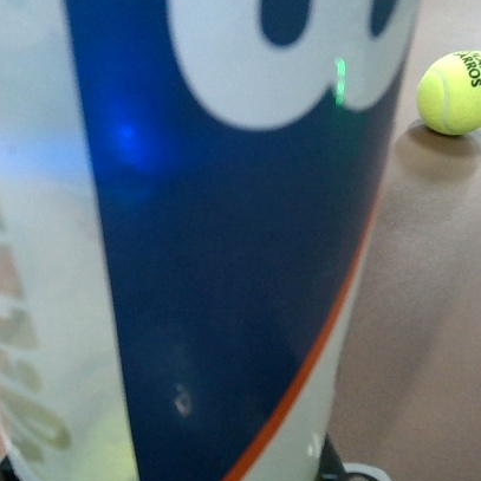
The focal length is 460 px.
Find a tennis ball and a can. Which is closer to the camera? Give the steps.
Tennis ball: pixel (462, 86), depth: about 36.3 cm
Can: pixel (137, 169), depth: about 5.4 cm
Compare the depths: 5.4 < 36.3
Closer: can
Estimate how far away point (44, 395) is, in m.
0.071
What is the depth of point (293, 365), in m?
0.079
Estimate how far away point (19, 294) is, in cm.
6.2
